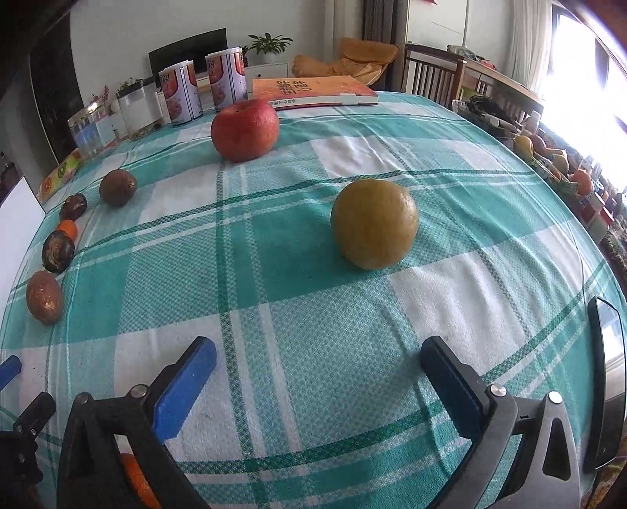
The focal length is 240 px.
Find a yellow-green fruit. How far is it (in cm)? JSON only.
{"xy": [373, 214], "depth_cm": 11.0}
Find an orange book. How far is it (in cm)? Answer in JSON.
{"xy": [284, 92], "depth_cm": 31.1}
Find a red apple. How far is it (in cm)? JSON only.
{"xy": [245, 131], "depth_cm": 18.0}
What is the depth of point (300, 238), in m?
0.152
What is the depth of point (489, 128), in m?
0.429
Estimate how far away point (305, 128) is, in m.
0.254
